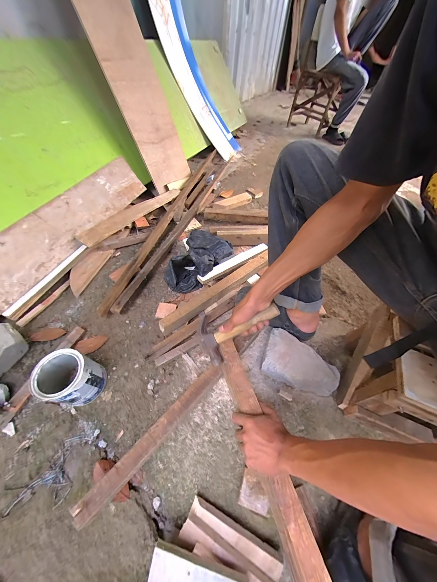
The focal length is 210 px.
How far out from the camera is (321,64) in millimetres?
1871

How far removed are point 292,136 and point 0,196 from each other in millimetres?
2528

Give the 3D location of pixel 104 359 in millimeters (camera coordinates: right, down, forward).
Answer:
(-344, 207, 622)

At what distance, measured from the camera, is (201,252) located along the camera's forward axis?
30.05 inches

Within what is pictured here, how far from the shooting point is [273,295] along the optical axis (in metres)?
0.448

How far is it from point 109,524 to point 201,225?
3.249 ft

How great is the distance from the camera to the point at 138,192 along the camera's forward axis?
3.260 ft

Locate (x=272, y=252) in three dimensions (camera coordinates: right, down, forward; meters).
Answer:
(0.151, -0.108, 0.577)

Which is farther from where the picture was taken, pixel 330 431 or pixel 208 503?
pixel 330 431

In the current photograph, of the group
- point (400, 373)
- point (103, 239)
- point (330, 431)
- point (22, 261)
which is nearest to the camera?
point (400, 373)

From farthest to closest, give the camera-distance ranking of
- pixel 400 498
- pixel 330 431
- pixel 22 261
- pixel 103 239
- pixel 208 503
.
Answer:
pixel 103 239, pixel 22 261, pixel 330 431, pixel 208 503, pixel 400 498

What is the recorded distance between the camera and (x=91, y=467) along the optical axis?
1.536ft

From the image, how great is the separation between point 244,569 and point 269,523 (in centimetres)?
8.3

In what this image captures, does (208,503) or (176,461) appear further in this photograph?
(176,461)

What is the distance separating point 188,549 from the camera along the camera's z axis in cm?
38.1

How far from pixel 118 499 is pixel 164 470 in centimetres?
10.0

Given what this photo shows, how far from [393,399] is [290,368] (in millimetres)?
208

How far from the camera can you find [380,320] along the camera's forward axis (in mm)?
521

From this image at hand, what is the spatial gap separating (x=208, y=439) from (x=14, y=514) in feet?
1.350

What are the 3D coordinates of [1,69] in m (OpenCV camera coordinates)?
(-0.650, -0.665, 0.617)

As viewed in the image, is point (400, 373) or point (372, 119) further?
point (400, 373)

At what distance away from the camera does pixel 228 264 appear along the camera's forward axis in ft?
2.848

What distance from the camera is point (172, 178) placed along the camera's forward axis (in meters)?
1.180
